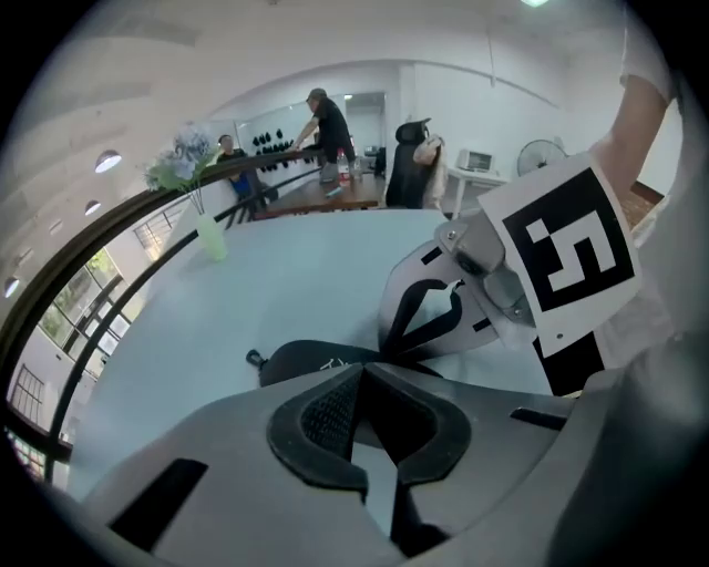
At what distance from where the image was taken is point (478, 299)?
0.102m

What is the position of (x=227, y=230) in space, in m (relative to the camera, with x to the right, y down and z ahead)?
(-0.502, -0.195, 0.527)

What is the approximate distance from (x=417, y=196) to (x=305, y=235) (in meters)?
0.867

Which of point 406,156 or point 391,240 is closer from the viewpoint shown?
point 391,240

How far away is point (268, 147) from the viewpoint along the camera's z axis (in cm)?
317.3

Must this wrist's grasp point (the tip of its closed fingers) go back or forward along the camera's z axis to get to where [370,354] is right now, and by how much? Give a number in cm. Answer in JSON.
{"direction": "forward", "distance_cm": 3.0}

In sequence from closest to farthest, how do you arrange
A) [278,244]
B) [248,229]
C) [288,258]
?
[288,258]
[278,244]
[248,229]

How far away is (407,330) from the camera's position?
0.649 ft

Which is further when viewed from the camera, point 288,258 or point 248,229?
point 248,229

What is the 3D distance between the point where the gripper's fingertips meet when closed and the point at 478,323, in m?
0.082

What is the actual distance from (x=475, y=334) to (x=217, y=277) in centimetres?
44.8

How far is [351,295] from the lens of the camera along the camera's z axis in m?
0.243

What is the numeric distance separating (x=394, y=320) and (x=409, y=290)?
0.097ft

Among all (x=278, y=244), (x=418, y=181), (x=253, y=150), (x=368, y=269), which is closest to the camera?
(x=368, y=269)

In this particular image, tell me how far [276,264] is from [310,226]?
0.175 metres

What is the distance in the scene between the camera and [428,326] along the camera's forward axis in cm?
14.3

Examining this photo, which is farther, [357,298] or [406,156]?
[406,156]

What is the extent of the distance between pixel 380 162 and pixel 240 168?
419.9 cm

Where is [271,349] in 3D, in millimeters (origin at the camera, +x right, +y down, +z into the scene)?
(-107, 83, 183)

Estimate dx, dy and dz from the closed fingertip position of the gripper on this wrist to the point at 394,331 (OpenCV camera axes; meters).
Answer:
(0.024, -0.009, 0.035)

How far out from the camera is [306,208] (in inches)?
28.33

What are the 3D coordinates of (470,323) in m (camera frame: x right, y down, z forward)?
(0.082, 0.031, 0.109)

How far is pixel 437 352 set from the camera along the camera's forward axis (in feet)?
0.414

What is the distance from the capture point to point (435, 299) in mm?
224

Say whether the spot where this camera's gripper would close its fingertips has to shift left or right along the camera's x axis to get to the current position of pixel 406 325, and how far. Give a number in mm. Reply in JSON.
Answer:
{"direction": "right", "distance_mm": 37}

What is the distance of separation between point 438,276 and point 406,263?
0.090ft

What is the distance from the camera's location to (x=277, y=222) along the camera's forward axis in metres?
0.509
